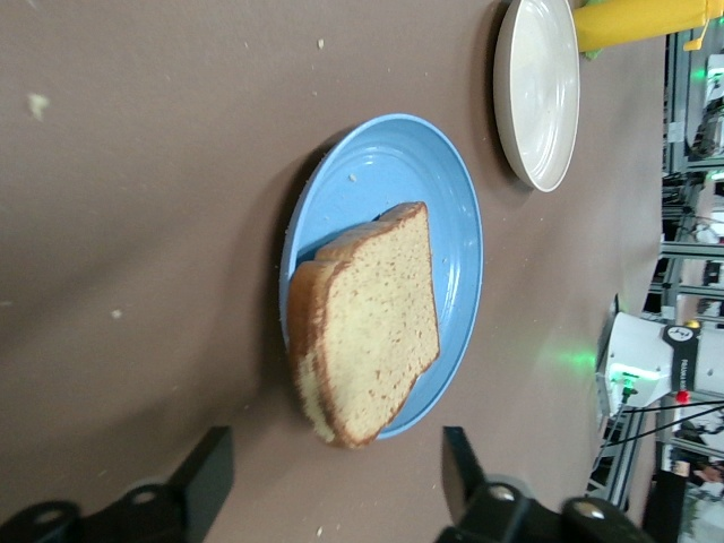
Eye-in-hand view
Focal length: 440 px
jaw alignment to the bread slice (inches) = right 0.4; up 1.5
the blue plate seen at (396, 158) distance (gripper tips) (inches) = 7.3
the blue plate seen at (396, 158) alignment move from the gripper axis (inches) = right 1.2; up 5.0
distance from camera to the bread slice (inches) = 8.7
